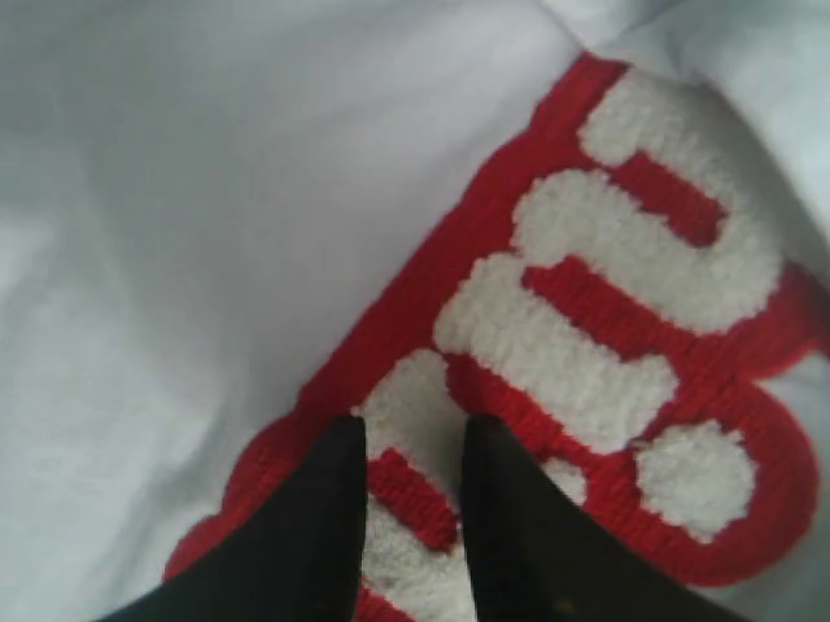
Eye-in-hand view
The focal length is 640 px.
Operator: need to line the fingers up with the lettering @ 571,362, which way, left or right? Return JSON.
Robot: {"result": "right"}
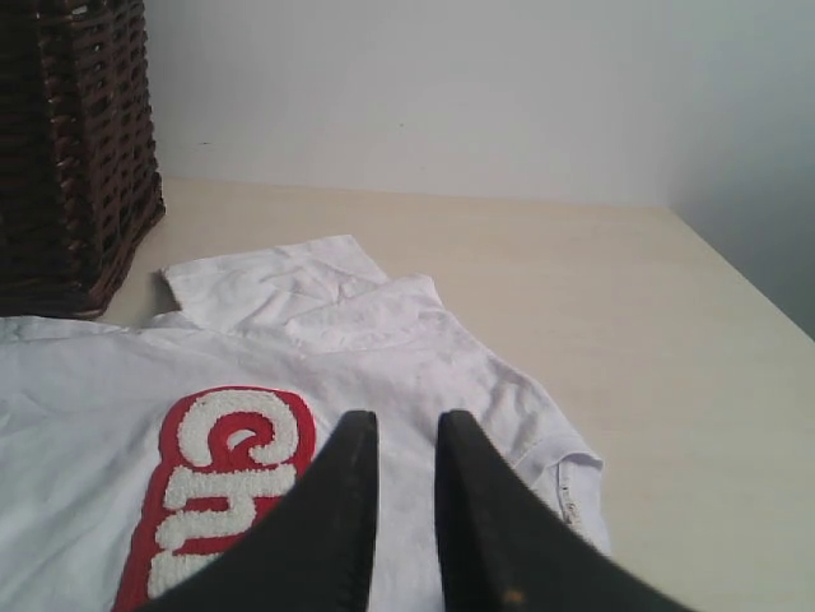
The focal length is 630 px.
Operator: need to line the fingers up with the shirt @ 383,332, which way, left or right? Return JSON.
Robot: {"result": "left"}
